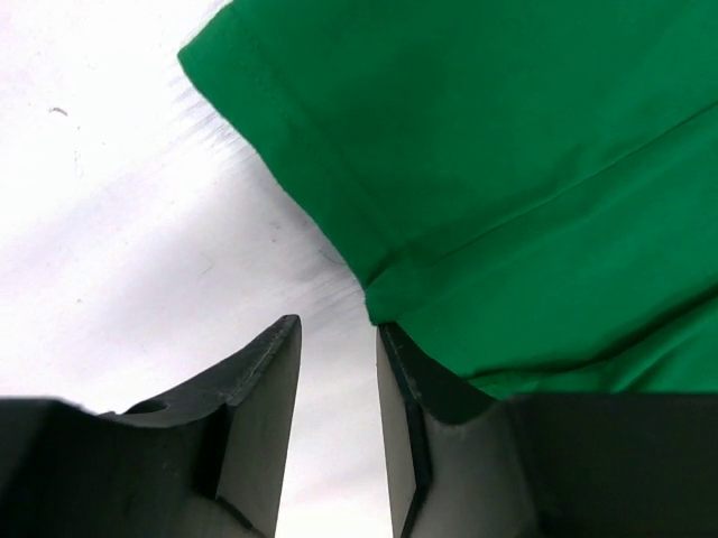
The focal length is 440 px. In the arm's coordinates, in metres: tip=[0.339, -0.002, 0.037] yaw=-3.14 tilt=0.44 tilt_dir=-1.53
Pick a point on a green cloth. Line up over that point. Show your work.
Green cloth: pixel (505, 161)
Going straight down, the gripper lands at: (341, 298)
Offset right in the image ≈ 0.052 m
Offset up in the image ≈ 0.053 m
Image right, in the arm's axes = (cos(yaw), sin(yaw)) = (cos(-3.14), sin(-3.14)) = (-1.000, -0.002)
Image up, in the arm's axes = (-sin(yaw), cos(yaw)) = (0.002, -1.000)
Move = offset right × image right + offset up × image up = 0.052 × (-1.000, -0.002) + 0.053 × (0.002, -1.000) = (-0.052, -0.053) m
Goal = tip + move = (0.339, -0.002) + (-0.052, -0.053) = (0.287, -0.055) m
Distance to move = √((-0.052)² + (-0.053)²) = 0.074 m
Lined up before moving (within 0.02 m)? 0.074 ≥ 0.02, so no
